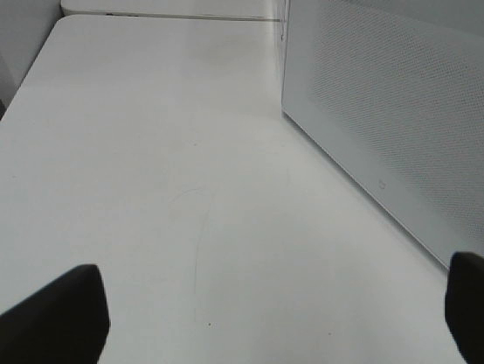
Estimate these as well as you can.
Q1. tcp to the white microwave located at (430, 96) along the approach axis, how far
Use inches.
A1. The white microwave located at (430, 96): 9.3 inches.

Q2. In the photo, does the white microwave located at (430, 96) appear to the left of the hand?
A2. No

